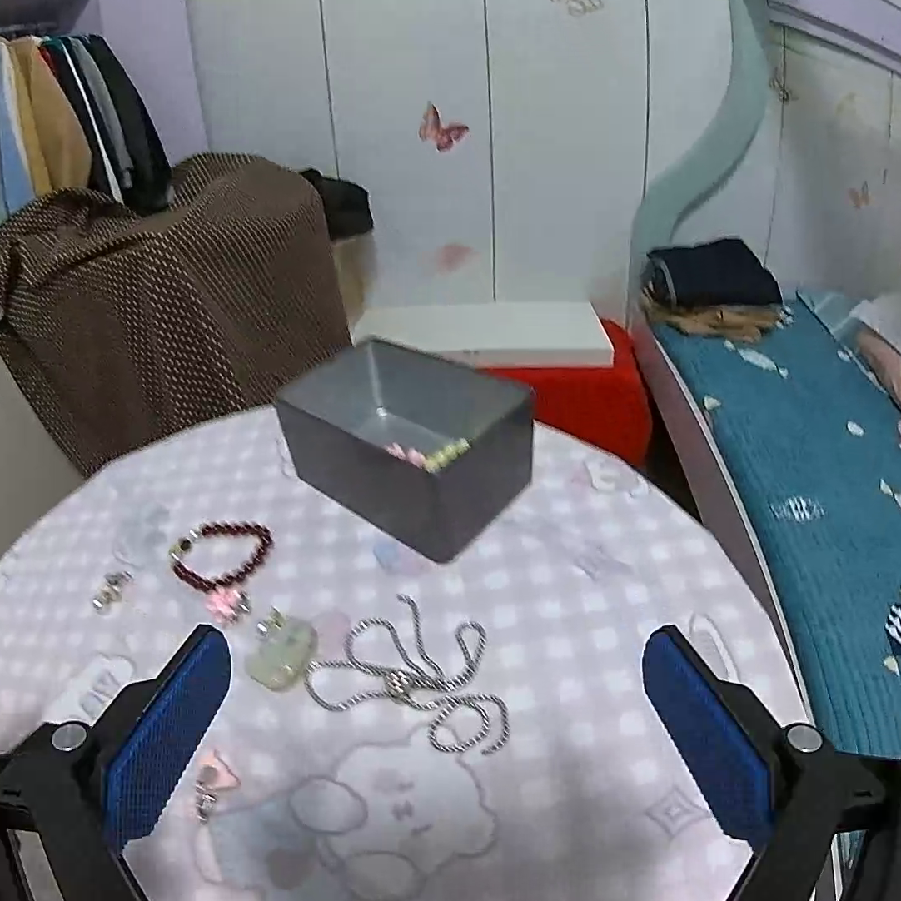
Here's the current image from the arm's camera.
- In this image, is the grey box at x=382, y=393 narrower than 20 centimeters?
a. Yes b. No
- a. Yes
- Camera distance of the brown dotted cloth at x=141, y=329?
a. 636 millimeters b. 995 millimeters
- a. 636 millimeters
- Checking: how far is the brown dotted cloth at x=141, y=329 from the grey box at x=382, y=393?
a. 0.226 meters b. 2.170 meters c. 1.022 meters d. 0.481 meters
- d. 0.481 meters
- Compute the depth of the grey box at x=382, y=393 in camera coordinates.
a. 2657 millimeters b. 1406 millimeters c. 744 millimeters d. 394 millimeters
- d. 394 millimeters
